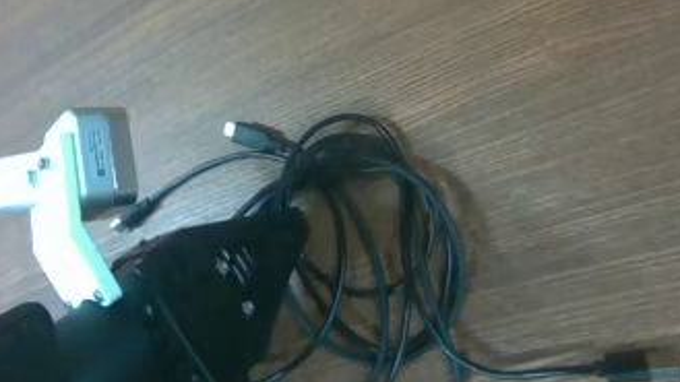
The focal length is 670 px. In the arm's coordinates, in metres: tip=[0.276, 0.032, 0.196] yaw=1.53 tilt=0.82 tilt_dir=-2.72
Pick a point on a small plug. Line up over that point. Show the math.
Small plug: at (255, 137)
Spot straight below the gripper: (601, 309)
Offset right in the picture ≈ -0.179 m
Offset up in the picture ≈ 0.088 m
Picture right, in the arm's axes = (cos(yaw), sin(yaw)) = (cos(1.53), sin(1.53)) = (0.041, 0.999)
Picture up, in the arm's axes = (-sin(yaw), cos(yaw)) = (-0.999, 0.041)
Move = offset right × picture right + offset up × picture up = -0.179 × (0.041, 0.999) + 0.088 × (-0.999, 0.041) = (-0.095, -0.175) m
Goal = tip + move = (0.276, 0.032) + (-0.095, -0.175) = (0.181, -0.143) m
Length of the move = √((-0.095)² + (-0.175)²) = 0.199 m
Lined up already (within 0.02 m)? 0.199 ≥ 0.02, so no
